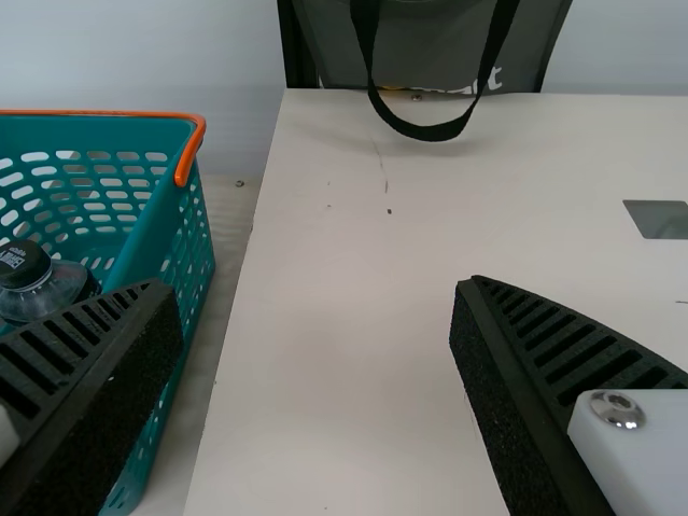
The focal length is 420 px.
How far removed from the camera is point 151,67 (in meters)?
0.699

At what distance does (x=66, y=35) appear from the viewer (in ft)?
2.172

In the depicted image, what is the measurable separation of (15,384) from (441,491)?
9.54 inches

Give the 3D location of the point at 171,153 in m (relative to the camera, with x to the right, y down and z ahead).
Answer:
(-0.188, -0.114, 0.455)

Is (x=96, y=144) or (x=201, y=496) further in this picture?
(x=96, y=144)

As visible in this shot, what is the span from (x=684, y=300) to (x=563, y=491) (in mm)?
367

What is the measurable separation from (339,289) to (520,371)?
264 mm

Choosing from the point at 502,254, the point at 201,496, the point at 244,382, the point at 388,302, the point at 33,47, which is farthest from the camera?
the point at 33,47

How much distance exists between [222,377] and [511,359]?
0.823 feet

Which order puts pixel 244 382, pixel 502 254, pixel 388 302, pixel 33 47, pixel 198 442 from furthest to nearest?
pixel 33 47, pixel 198 442, pixel 502 254, pixel 388 302, pixel 244 382

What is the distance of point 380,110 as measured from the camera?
0.382m

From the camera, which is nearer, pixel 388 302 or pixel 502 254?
pixel 388 302

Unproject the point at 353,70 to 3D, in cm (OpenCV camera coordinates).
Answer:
(1.2, -22.5, 49.9)

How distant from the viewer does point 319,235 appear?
0.382 metres

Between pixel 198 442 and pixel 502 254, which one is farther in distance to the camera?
pixel 198 442

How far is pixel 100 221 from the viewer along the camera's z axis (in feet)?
1.748

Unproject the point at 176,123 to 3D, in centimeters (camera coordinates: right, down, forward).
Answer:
(-17.1, -13.7, 42.3)

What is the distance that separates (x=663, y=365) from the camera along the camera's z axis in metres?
0.078

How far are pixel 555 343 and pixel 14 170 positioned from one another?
22.12 inches

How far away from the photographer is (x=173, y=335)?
0.114m

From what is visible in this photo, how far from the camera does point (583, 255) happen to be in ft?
1.198

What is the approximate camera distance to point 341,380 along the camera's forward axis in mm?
296

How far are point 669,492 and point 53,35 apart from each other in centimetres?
88.2
